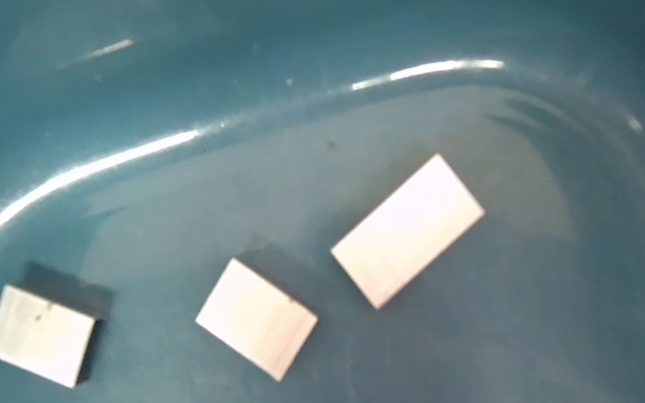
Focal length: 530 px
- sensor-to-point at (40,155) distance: 9.3 cm
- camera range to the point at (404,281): 8.8 cm
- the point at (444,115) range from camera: 9.2 cm
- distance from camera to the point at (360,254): 8.8 cm
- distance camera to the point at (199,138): 9.4 cm
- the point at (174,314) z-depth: 9.2 cm
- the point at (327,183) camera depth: 9.2 cm
